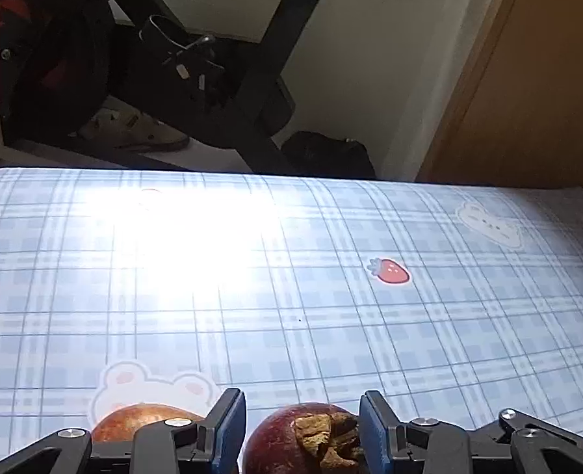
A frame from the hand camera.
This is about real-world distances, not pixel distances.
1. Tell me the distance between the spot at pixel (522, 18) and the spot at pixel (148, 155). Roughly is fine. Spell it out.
ninety-eight centimetres
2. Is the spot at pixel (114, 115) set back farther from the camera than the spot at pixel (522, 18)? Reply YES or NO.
YES
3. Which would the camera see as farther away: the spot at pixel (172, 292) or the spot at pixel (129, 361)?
the spot at pixel (172, 292)
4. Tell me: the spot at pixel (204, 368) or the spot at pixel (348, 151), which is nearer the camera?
the spot at pixel (204, 368)
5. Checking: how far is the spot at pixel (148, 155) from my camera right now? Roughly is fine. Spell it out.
one hundred twenty centimetres
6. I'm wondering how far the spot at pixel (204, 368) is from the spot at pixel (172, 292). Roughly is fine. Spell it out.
six centimetres
